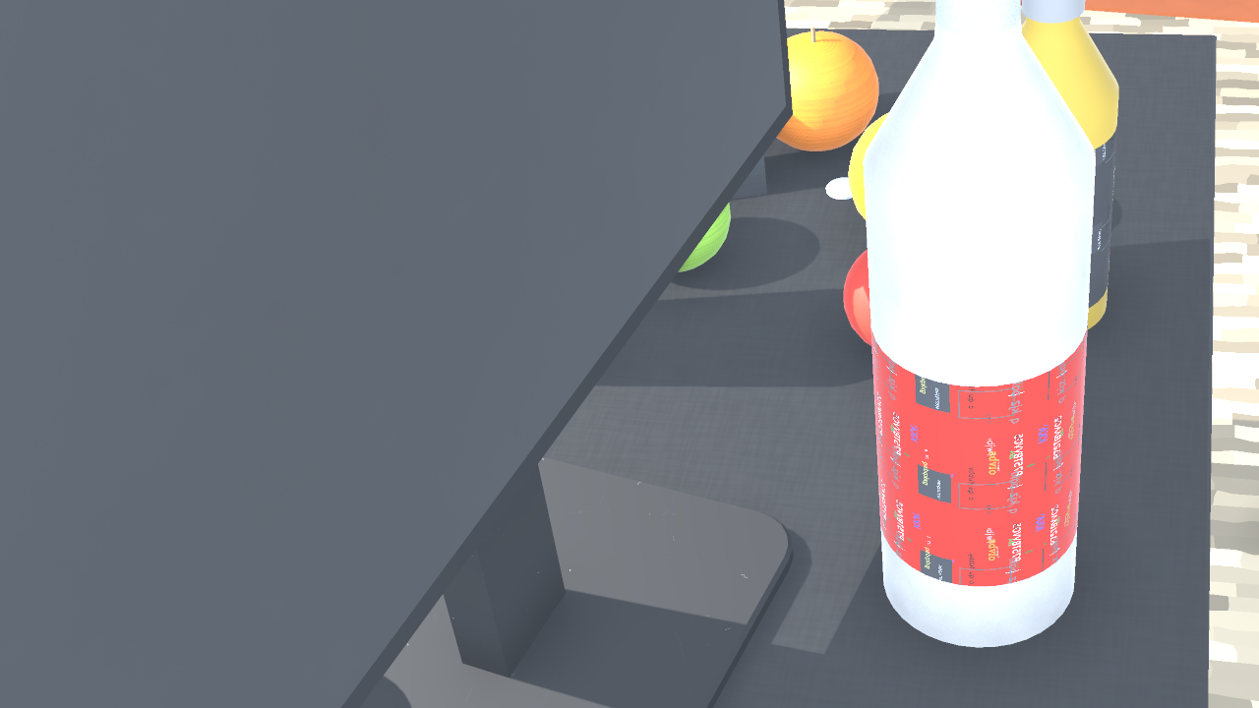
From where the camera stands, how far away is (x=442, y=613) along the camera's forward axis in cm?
83.9

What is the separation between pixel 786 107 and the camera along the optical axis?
94.4 centimetres

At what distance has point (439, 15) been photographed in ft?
2.050

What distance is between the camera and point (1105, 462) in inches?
34.46

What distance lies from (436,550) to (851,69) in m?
0.500

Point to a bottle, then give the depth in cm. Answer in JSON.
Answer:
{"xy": [979, 331], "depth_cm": 68.0}

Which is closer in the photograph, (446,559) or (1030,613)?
(446,559)

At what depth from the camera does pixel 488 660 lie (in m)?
0.801

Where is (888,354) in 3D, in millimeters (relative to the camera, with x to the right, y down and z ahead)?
(105, 0, 718)

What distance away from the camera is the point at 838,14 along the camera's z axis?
105.70 inches

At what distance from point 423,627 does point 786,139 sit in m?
0.422

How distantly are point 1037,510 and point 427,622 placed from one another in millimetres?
288

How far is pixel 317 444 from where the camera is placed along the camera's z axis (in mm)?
610

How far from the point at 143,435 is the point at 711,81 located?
0.402m

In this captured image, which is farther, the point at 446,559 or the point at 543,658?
the point at 543,658

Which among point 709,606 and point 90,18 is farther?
point 709,606

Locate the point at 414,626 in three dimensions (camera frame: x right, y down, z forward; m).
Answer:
(-0.085, 0.107, 0.696)

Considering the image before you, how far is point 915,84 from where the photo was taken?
658mm
